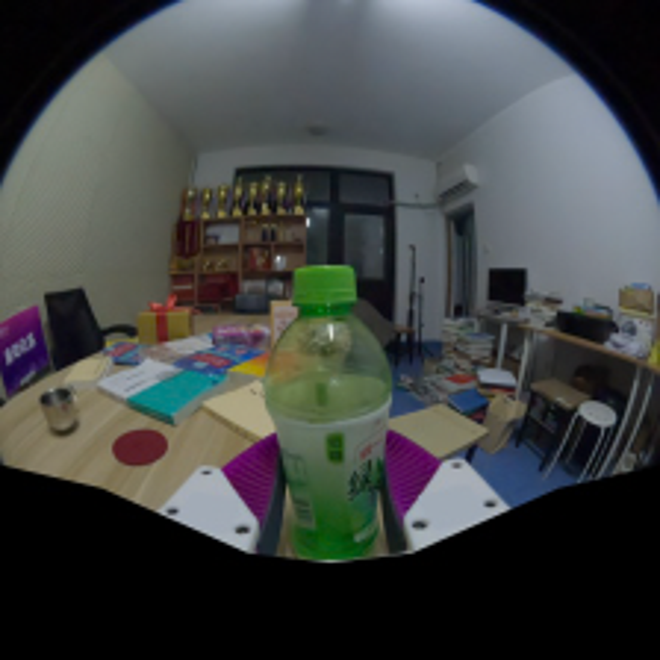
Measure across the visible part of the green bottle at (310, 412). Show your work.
Real span ≈ 4.7 cm
Edge pixels: (269, 412), (387, 412)
Span in pixels = 387 − 269 = 118 px
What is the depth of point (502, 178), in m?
1.876
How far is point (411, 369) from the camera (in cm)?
288.0
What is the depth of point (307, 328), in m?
0.100
